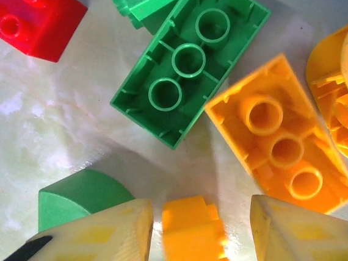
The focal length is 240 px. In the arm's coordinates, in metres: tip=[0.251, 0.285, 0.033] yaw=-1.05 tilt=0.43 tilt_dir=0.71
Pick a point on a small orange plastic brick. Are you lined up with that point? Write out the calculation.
Small orange plastic brick: pixel (187, 226)
Where the gripper would land: (205, 190)
Gap right in the picture ≈ -0.006 m
Gap up in the picture ≈ -0.008 m
Picture right, in the arm's axes = (cos(yaw), sin(yaw)) = (cos(-1.05), sin(-1.05)) = (0.498, -0.867)
Picture up, in the arm's axes = (-sin(yaw), cos(yaw)) = (0.867, 0.498)
Move = gap right × picture right + gap up × picture up = -0.006 × (0.498, -0.867) + (-0.008) × (0.867, 0.498) = (-0.010, 0.001) m
Target = tip + move = (0.251, 0.285) + (-0.010, 0.001) = (0.241, 0.286) m
Length of the move = √((-0.010)² + 0.001²) = 0.010 m
Lined up (within 0.02 m)? 0.010 < 0.02, so yes
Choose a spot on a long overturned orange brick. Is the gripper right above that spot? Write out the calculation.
Long overturned orange brick: pixel (281, 133)
Where the gripper would land: (205, 190)
Gap right in the picture ≈ 0.031 m
Gap up in the picture ≈ 0.028 m
Picture right, in the arm's axes = (cos(yaw), sin(yaw)) = (cos(-1.05), sin(-1.05)) = (0.498, -0.867)
Picture up, in the arm's axes = (-sin(yaw), cos(yaw)) = (0.867, 0.498)
Move = gap right × picture right + gap up × picture up = 0.031 × (0.498, -0.867) + 0.028 × (0.867, 0.498) = (0.040, -0.013) m
Target = tip + move = (0.251, 0.285) + (0.040, -0.013) = (0.291, 0.272) m
Length of the move = √(0.040² + (-0.013)²) = 0.042 m
Lined up (within 0.02 m)? 0.042 ≥ 0.02, so no
